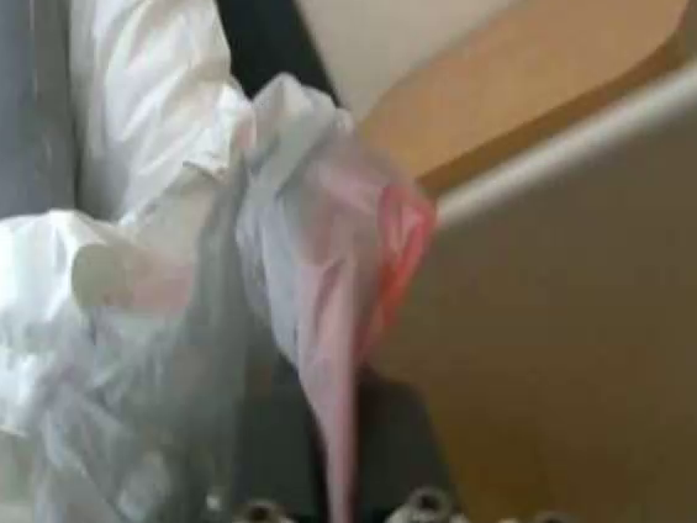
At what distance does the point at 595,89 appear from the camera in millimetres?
343

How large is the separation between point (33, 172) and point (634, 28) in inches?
23.10

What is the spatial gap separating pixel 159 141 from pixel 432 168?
403 mm

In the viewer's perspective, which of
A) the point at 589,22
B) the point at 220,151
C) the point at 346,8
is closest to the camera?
the point at 589,22

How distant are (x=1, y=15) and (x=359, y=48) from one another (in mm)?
443

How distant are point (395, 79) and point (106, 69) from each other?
369mm

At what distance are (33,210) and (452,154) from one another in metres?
0.478

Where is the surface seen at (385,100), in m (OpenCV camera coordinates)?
(0.042, -0.145, 0.756)

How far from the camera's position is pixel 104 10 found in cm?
72.2

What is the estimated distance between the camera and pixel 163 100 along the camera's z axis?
0.709 m

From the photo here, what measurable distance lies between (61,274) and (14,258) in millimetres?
39

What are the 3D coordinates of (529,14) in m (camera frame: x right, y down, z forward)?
(0.165, -0.170, 0.594)

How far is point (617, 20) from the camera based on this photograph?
410 mm

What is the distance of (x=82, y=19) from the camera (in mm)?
729

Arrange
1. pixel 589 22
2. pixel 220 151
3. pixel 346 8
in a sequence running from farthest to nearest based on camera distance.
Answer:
pixel 346 8
pixel 220 151
pixel 589 22

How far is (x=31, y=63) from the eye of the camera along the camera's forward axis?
66.2 centimetres

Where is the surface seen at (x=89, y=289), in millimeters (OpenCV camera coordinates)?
(-167, 13, 370)

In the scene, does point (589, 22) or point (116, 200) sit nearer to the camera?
point (589, 22)

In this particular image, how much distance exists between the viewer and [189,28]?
2.426 feet

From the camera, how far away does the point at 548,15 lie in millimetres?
543

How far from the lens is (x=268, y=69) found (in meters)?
0.840
